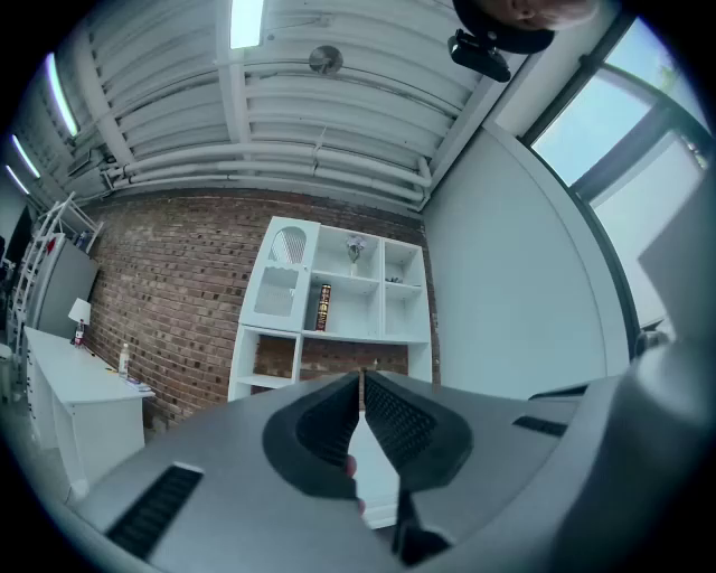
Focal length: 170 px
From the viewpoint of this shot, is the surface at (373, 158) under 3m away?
yes
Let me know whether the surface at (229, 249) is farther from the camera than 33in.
yes
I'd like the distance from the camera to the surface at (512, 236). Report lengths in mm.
It's 745mm away.
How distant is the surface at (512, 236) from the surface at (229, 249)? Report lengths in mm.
That's roughly 1913mm.
